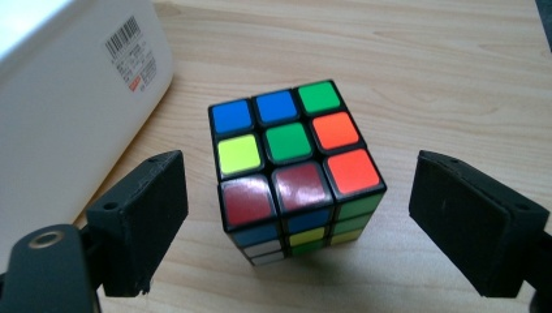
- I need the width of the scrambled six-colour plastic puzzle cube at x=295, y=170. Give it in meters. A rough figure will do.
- About 0.05 m
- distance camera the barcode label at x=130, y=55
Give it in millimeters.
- About 151 mm
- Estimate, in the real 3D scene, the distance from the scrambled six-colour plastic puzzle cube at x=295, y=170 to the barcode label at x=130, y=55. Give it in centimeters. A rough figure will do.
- About 12 cm
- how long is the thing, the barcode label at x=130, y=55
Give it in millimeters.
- About 35 mm
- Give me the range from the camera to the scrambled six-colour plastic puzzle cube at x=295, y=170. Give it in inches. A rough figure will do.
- About 4 in
